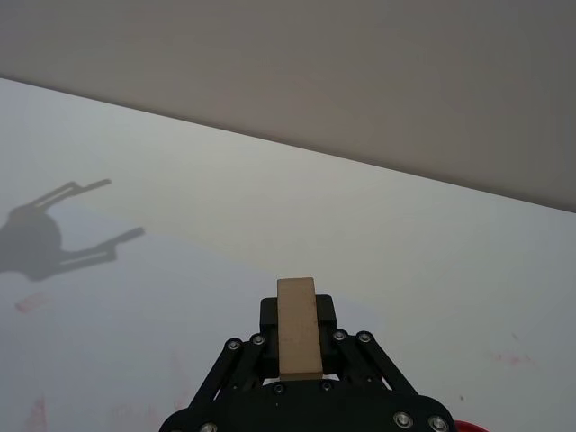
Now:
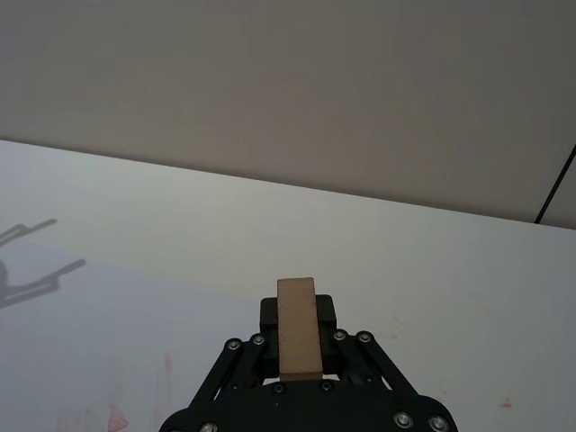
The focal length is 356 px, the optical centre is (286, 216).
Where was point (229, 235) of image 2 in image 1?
[305, 214]
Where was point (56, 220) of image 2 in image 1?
[109, 181]
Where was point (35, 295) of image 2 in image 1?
[91, 264]
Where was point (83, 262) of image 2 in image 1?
[141, 230]
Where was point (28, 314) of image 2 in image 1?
[84, 285]
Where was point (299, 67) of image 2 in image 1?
[407, 21]
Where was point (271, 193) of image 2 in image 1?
[347, 169]
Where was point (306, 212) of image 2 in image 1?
[390, 195]
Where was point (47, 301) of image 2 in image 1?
[103, 272]
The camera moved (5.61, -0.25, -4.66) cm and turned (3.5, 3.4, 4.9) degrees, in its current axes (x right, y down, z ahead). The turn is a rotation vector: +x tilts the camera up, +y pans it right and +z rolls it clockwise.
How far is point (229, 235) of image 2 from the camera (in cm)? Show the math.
Same point in image 1: (305, 214)
Lens distortion: small
Without the rotation = (305, 214) rotated by (-3.5, -3.4, -4.9) degrees = (285, 235)
Disparity in x = 285 - 229 = 56 px
Pixels from centre = 285 - 286 = -1 px
Depth = (focal length * move right - pixels from centre * move ahead) / disparity = (356 * 5.61 - (-1) * (-4.66)) / 56 = (1997.16 - 4.66) / 56 = 1992.5 / 56 = 35.6 cm
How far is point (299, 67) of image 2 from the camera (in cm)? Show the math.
Same point in image 1: (407, 21)
Lens distortion: small
Without the rotation = (407, 21) rotated by (-3.5, -3.4, -4.9) degrees = (365, 43)
Disparity in x = 365 - 299 = 66 px
Pixels from centre = 365 - 286 = 79 px
Depth = (focal length * move right - pixels from centre * move ahead) / disparity = (356 * 5.61 - 79 * (-4.66)) / 66 = (1997.16 - (-368.14)) / 66 = 2365.3 / 66 = 35.8 cm
